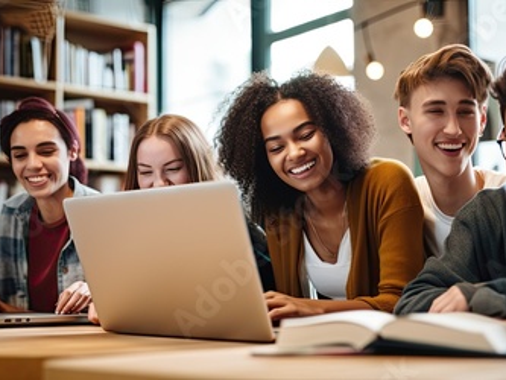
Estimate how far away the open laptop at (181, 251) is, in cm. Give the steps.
Edges: (64, 202), (274, 338)
Physical size ≈ 41.4 cm
Apparent size = sqrt((274 - 64)^2 + (338 - 202)^2) = 250 px
Focal length ≈ 870 px
Distance from the camera = focal length * physical size / apparent size = 870 * 41.4 / 250 = 144.1 cm
